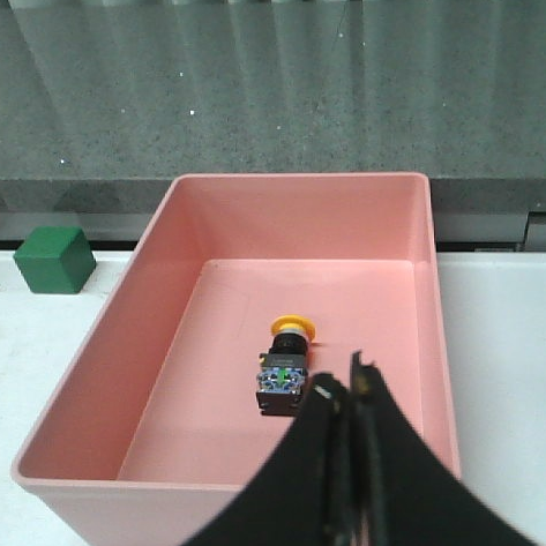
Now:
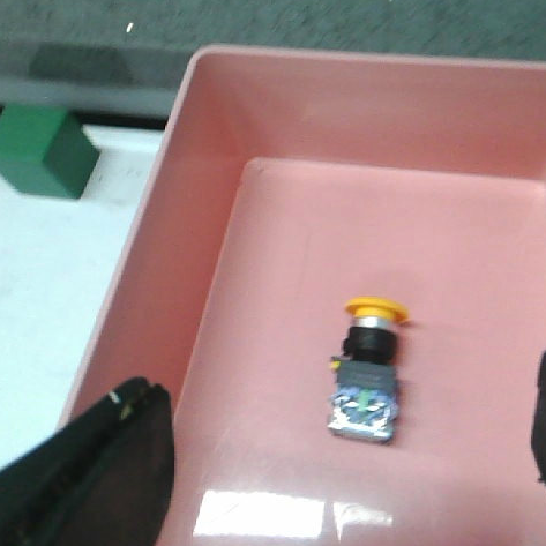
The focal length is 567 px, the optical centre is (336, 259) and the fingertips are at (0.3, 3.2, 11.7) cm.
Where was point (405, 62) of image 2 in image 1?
[309, 176]
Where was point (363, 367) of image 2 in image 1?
[282, 356]
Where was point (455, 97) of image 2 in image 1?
[341, 196]
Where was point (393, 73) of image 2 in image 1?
[302, 184]
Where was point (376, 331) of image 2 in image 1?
[292, 335]
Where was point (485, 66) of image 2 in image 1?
[355, 173]
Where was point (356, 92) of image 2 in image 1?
[280, 198]
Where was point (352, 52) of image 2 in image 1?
[277, 173]
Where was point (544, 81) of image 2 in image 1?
[391, 182]
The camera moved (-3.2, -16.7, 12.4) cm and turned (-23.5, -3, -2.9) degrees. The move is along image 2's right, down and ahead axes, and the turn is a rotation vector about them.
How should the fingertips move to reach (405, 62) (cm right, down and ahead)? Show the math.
In image 1: (309, 176)
Lens distortion: small
Without the rotation = (309, 176) rotated by (23.5, 3, 2.9) degrees = (349, -93)
Parallax in y = -93 - 62 = -155 px
Pixels from centre = -93 - 259 = -352 px
Depth = (focal length * move down - pixels from centre * move ahead) / parallax = (567 * (-16.7) - (-352) * 12.4) / (-155) = (-9468.9 - (-4364.8)) / (-155) = -5104.1 / (-155) = 32.9 cm
Right of the camera ≈ 4.0 cm
Down from the camera ≈ -11.3 cm
From the fingertips = (right, down, depth) - fingertips = (4.0, -11.3, 32.9) - (0.3, 3.2, 11.7) = (3.7, -14.5, 21.2) cm
Is that point where the fingertips would close? no
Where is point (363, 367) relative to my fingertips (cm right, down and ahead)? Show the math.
In image 1: (282, 356)
Lens distortion: small
Without the rotation = (282, 356) rotated by (23.5, 3, 2.9) degrees = (313, 118)
Parallax in y = 118 - 367 = -249 px
Pixels from centre = 118 - 259 = -141 px
Depth = (focal length * move down - pixels from centre * move ahead) / parallax = (567 * (-16.7) - (-141) * 12.4) / (-249) = (-9468.9 - (-1748.4)) / (-249) = -7720.5 / (-249) = 31.0 cm
Right of the camera = (x - centre x) * depth / focal length = (363 - 336) * 31.0 / 567 = 1.5 cm
Down from the camera = (y - centre y) * depth / focal length = (367 - 259) * 31.0 / 567 = 5.9 cm
From the fingertips = (right, down, depth) - fingertips = (1.5, 5.9, 31.0) - (0.3, 3.2, 11.7) = (1.2, 2.7, 19.3) cm
Is that point where the fingertips would close? no
